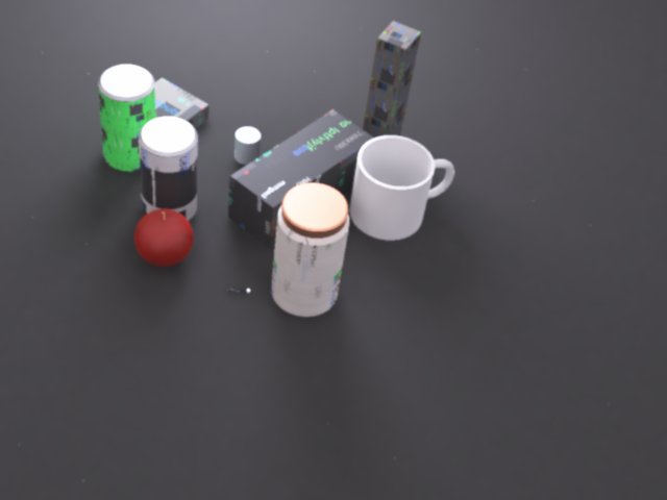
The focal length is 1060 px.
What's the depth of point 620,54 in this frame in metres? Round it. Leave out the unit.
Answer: 1.6
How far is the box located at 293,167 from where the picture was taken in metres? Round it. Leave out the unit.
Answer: 1.3
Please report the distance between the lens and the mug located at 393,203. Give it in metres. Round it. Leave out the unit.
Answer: 1.2
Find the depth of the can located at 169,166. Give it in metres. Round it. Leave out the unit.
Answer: 1.2
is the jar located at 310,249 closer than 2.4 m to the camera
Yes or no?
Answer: Yes
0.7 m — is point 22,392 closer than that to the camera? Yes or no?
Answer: No
